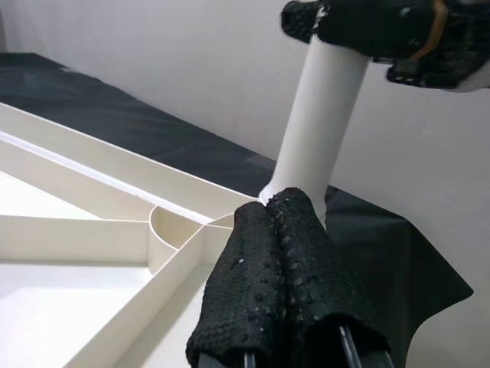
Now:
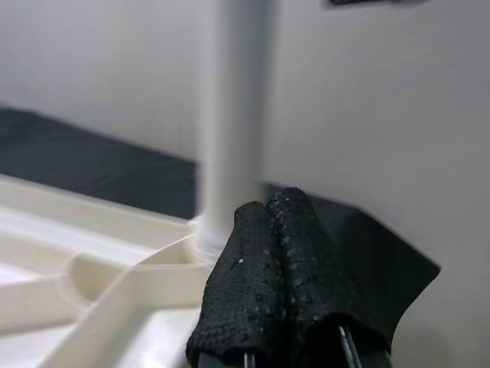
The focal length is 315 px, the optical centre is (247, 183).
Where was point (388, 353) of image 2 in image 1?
on the gripper
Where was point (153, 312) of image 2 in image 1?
hidden
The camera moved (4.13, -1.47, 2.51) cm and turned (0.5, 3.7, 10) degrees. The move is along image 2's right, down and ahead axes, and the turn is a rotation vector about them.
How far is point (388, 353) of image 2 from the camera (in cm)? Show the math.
In image 1: it moves with the camera, so can't triangulate
Depth by eye ≈ 6.0 cm
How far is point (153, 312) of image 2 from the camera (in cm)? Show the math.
In image 1: hidden, so can't triangulate
Depth by eye ≈ 20.8 cm
